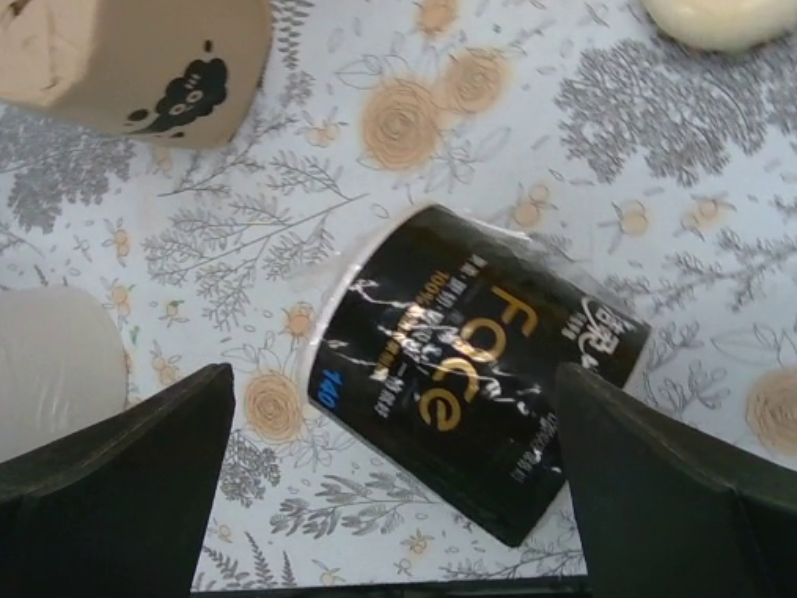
Operator: If the image were rotated by two quarter turns, would the tan-wrapped roll near [117, 25] sit on the right or left?
Options: right | left
Robot: right
Operator: Calling sorted(objects, key=lambda o: o.y) on pixel coordinates with y pointing down, which is last, the tan-wrapped roll near [117, 25] or the white roll near [8, 372]?
Options: the white roll | the tan-wrapped roll
Robot: the white roll
Operator: Is the white roll near [8, 372] inside a full-height crop that spans from the image's left edge to the gripper?
Options: no | yes
Robot: yes
Operator: Compared with panning right, does panning the camera left carry less or more chance of the tan-wrapped roll near [117, 25] blocking the middle of the view?
Options: more | less
Robot: more
